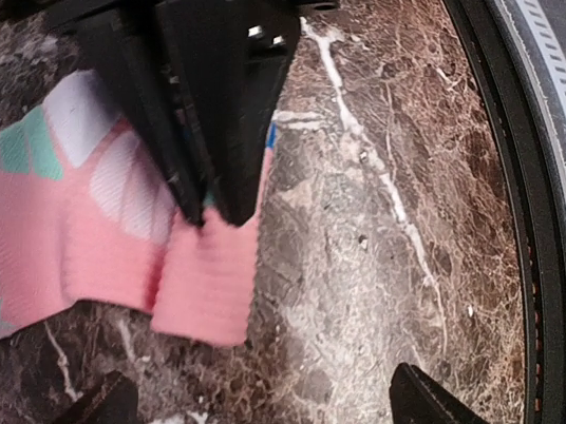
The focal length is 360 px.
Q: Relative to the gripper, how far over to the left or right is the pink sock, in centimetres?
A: 8.3 cm left, roughly.
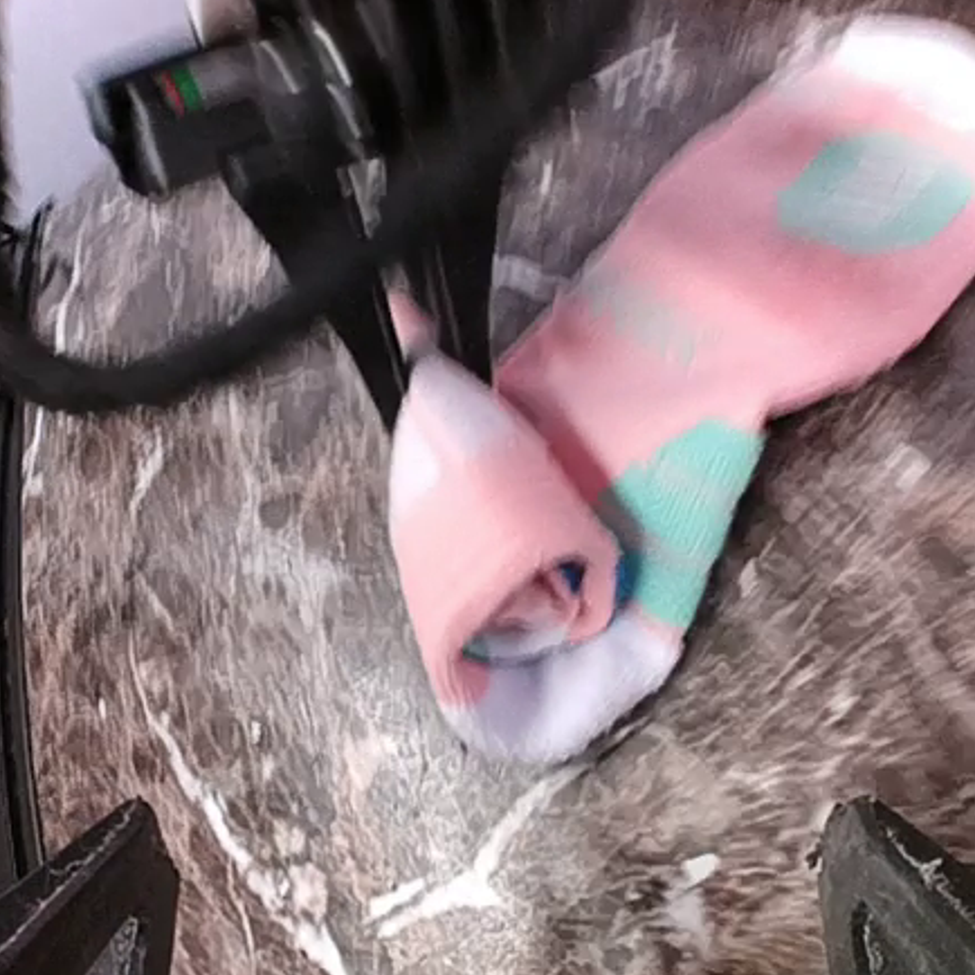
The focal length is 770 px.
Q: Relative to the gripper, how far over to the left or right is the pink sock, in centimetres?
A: 7.5 cm right, roughly.
